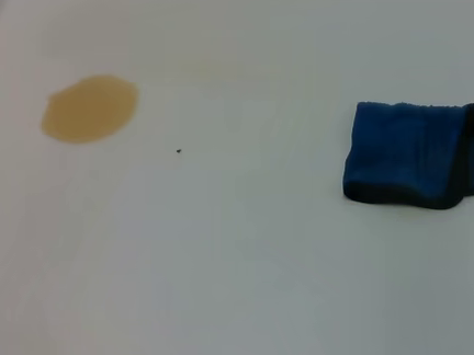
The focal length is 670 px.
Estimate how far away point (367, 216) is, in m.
0.553
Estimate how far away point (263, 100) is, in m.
0.624
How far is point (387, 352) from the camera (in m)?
0.486
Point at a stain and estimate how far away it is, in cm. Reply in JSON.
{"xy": [88, 112], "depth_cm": 61.3}
